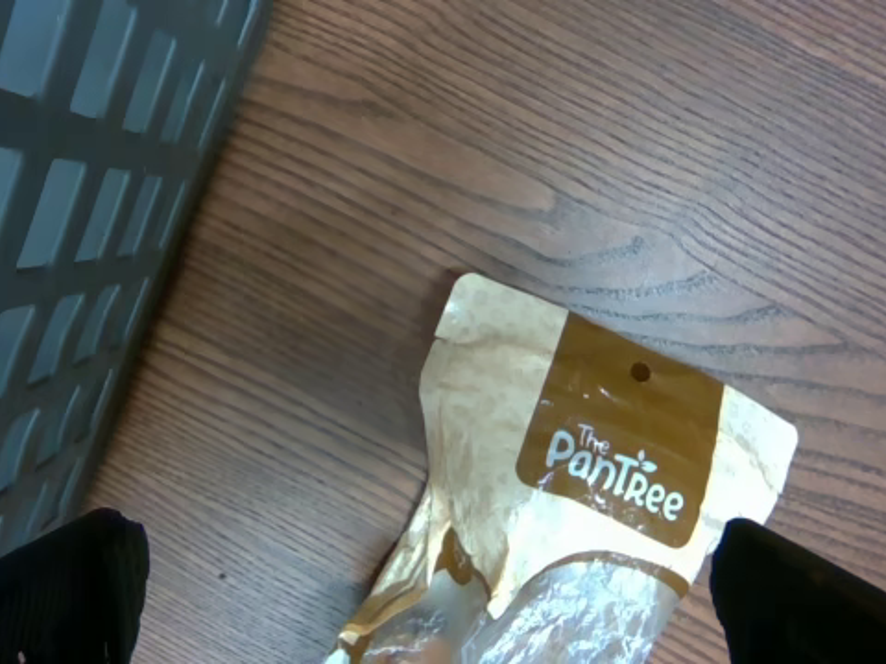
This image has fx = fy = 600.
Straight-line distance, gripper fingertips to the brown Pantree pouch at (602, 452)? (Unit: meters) 0.131 meters
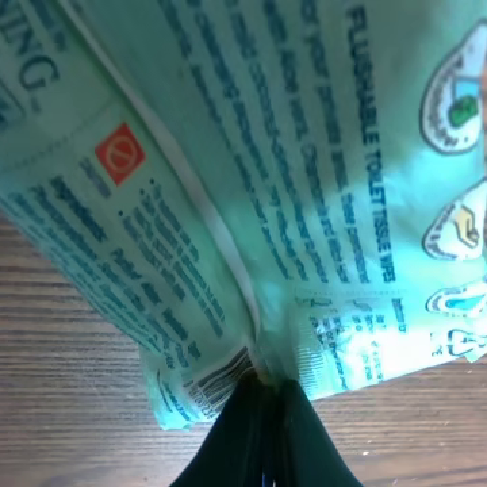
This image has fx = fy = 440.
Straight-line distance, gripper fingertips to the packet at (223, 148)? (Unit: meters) 0.055 meters
